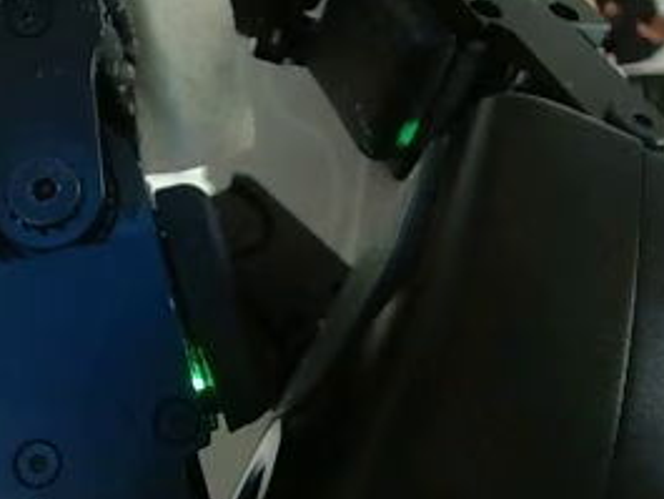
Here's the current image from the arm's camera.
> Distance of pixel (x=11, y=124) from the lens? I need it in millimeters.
Around 68 mm
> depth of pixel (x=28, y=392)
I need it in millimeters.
Around 66 mm
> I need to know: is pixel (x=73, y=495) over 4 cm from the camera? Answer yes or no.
Yes
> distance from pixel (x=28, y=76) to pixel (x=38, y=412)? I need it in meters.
Around 0.032 m
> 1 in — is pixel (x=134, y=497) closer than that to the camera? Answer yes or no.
No
